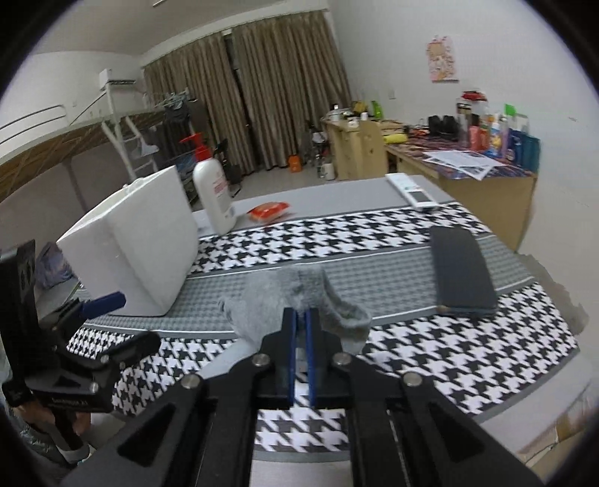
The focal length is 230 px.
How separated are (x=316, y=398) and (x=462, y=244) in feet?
0.978

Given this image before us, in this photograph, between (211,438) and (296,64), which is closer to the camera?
(211,438)

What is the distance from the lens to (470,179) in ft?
1.665

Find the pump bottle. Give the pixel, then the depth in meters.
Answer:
[213,198], 0.384 meters

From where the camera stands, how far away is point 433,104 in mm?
1103

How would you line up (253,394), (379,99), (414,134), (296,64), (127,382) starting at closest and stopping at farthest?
(253,394) → (127,382) → (414,134) → (379,99) → (296,64)

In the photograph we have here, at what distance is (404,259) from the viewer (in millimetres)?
280

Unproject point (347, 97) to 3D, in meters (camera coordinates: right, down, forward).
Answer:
(0.762, -2.525, 2.980)

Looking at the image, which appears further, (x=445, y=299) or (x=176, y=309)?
(x=176, y=309)

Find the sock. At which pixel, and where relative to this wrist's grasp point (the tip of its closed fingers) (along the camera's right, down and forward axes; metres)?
(299,299), offset (-0.001, -0.010, 0.009)

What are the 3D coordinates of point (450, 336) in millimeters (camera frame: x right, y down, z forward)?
(146, 79, 177)

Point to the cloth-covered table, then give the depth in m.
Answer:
[430,355], 0.170 m

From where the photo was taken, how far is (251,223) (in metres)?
0.443

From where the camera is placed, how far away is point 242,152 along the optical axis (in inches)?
138.64

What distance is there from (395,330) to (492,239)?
0.242m

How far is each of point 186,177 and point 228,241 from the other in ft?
9.704

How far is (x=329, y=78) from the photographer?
2817mm

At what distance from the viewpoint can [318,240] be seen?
0.352 metres

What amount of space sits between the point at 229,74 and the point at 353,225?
3.891 m

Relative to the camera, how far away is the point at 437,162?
0.598 meters
